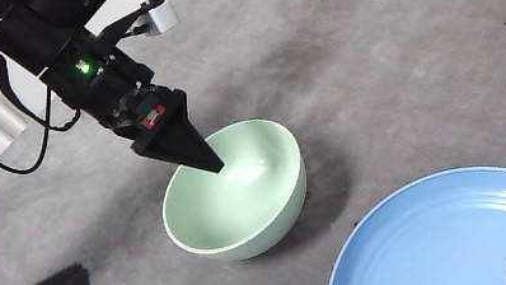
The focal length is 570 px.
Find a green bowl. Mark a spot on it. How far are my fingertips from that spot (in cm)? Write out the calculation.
Where the fingertips would meet: at (303, 280), depth ≈ 12.3 cm
Green bowl: at (233, 214), depth ≈ 53.0 cm
Ahead = object depth - fingertip depth = 53.0 - 12.3 = 40.7 cm
Right of the fingertips ≈ -6.2 cm
Down from the fingertips ≈ 3.6 cm
Straight-line distance = √(ahead² + right² + down²) = √(40.7² + (-6.2)² + 3.6²) = 41.3 cm
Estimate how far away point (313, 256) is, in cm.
47.3
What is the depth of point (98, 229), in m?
0.610
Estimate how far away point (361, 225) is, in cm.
43.1
